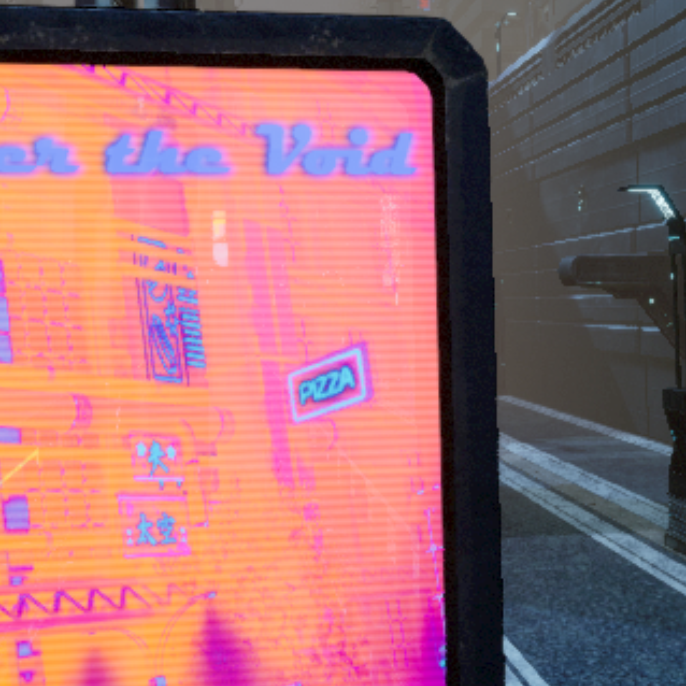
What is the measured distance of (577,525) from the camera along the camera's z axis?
12788 mm

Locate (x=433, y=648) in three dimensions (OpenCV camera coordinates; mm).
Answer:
(331, 1149, 2826)

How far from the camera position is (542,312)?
84.6 feet

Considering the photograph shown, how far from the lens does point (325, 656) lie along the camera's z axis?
809 cm

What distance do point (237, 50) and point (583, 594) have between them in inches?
375

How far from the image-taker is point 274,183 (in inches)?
1462

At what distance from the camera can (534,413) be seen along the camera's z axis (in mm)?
24705

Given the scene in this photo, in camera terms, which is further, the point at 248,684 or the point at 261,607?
the point at 261,607

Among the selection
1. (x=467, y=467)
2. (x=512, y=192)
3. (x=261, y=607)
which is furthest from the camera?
(x=512, y=192)

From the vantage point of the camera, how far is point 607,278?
16.6 meters

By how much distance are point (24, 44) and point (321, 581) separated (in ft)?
26.1

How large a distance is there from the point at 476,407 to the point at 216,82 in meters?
1.47

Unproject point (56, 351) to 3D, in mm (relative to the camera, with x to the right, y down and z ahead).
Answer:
(-6582, 168, 15373)

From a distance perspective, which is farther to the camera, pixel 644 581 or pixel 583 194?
pixel 583 194

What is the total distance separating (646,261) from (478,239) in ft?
52.4

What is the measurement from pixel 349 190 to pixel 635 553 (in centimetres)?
2970

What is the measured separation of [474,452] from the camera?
2.36 m

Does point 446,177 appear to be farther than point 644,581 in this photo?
No

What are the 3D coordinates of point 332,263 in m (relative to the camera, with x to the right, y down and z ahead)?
(-1.26, -8.39, 70.37)

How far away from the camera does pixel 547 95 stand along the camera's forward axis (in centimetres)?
2445

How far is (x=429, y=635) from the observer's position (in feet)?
8.88

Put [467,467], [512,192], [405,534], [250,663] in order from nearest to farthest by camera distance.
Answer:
1. [467,467]
2. [250,663]
3. [405,534]
4. [512,192]

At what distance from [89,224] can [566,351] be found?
20272mm
